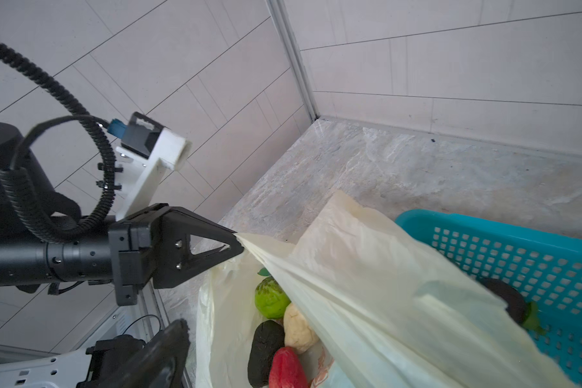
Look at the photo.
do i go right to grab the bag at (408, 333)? Yes
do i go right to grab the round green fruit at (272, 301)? No
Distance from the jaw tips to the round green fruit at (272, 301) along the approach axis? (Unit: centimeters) 17.3 centimeters
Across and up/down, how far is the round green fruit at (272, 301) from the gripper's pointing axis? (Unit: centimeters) 3.9 centimeters left and 19.0 centimeters down
